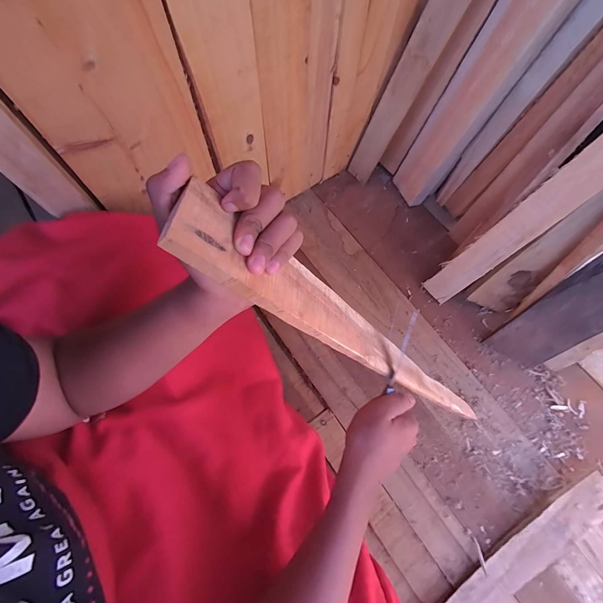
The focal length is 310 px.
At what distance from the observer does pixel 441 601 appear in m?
0.464

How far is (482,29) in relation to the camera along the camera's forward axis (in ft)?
1.685

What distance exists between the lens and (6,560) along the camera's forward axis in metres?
0.210

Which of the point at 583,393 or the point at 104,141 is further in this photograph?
the point at 583,393

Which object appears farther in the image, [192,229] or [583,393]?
[583,393]

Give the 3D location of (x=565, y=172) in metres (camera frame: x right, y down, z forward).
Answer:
(0.378, -0.185, 0.441)

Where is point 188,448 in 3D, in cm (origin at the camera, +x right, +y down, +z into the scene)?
(-14.3, 18.7, 38.6)

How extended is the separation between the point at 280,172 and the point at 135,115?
30.6cm

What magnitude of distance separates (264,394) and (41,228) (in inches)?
15.49

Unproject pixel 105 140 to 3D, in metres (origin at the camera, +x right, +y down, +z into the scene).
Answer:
(-0.243, -0.199, 0.380)

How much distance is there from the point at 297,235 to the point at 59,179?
0.338 m

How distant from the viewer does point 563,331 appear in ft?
1.682

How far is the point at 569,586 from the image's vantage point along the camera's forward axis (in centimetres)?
48.5

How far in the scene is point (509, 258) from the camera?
553mm

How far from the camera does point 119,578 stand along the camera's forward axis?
0.313 metres

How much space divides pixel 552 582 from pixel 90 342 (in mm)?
755

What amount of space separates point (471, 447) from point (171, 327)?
56.2 centimetres

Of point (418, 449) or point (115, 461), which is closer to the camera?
point (115, 461)

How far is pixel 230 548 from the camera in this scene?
0.356 meters

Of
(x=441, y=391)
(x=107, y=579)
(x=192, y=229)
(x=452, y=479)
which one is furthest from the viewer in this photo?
(x=452, y=479)

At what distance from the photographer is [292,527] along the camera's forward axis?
15.85 inches

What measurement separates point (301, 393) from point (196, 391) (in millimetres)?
215

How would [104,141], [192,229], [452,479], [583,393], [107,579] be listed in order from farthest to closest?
1. [583,393]
2. [452,479]
3. [104,141]
4. [107,579]
5. [192,229]
